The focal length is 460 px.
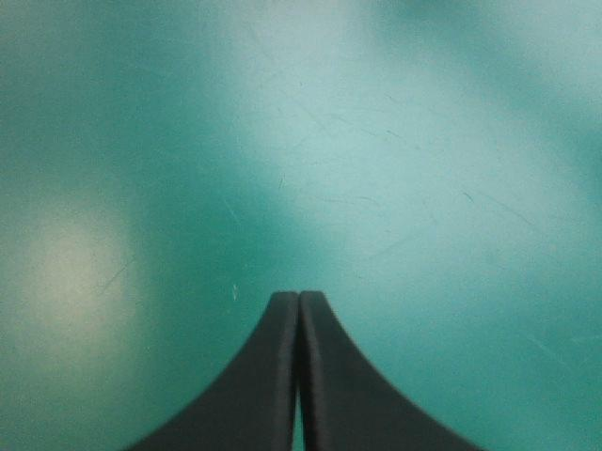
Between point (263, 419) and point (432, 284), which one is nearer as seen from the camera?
point (263, 419)

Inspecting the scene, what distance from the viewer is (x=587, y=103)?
28.3 cm

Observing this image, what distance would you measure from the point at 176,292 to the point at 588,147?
10.24 inches

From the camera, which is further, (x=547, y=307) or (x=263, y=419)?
(x=547, y=307)

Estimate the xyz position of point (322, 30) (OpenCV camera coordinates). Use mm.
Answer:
(15, -100, 271)

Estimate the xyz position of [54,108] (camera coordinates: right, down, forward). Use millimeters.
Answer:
(-135, -52, 262)

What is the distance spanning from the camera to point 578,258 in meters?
0.286

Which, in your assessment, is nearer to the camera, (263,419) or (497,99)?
(263,419)

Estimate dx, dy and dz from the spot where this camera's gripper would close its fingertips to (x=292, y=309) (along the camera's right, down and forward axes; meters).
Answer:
(-0.003, -0.008, -0.017)

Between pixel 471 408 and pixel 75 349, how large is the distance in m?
0.234

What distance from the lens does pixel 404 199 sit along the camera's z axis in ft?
0.909

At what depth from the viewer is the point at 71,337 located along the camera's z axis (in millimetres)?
265

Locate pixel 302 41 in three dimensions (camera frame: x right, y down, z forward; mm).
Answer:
(3, -93, 270)

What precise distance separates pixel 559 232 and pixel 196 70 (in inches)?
9.30

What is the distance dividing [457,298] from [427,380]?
52 millimetres

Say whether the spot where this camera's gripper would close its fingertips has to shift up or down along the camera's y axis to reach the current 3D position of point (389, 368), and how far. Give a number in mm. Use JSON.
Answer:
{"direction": "down", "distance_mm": 68}

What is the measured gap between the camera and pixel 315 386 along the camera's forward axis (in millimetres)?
76

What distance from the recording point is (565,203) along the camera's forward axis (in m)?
0.284

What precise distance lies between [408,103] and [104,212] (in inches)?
7.34

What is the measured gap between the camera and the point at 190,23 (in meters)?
0.266

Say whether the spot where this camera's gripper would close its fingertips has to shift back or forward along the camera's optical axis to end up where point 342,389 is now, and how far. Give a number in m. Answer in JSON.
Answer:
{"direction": "back", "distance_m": 0.046}

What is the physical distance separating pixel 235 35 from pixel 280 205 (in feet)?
0.332

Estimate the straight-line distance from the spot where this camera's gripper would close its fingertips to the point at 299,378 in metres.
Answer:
0.019

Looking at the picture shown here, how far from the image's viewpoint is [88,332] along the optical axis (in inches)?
10.47

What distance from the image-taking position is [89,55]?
0.862ft
